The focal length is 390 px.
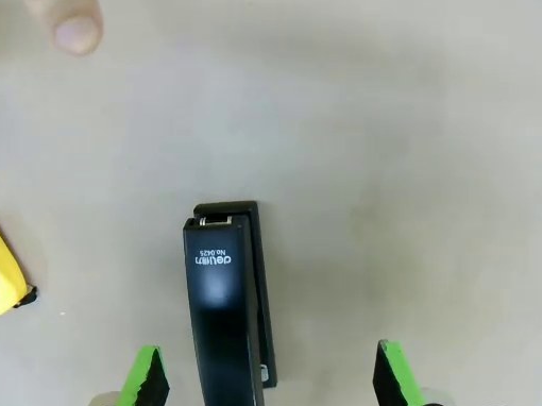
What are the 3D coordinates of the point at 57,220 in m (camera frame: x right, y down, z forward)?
(-0.130, 0.009, 0.211)

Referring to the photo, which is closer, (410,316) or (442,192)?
(442,192)

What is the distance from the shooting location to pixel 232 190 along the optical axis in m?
0.195

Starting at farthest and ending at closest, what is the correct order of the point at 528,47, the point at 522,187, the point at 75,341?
the point at 75,341 > the point at 522,187 > the point at 528,47

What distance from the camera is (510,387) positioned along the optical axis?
0.218m

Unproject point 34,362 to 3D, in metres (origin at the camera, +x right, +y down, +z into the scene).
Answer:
(-0.193, 0.126, 0.253)

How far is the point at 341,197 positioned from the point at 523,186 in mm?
102

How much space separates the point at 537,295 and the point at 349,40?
18.7 cm

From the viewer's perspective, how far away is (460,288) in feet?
0.654

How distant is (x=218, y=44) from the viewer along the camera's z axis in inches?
6.90

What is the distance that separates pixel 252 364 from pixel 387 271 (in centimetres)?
8.7

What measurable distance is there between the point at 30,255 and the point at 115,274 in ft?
0.220

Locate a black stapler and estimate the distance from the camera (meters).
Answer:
[226,328], 0.167 meters

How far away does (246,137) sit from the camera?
7.37 inches

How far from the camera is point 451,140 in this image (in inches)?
6.98

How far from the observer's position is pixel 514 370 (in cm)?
21.3

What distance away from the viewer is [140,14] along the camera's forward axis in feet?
0.569

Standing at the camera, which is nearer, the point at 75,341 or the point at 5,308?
the point at 5,308
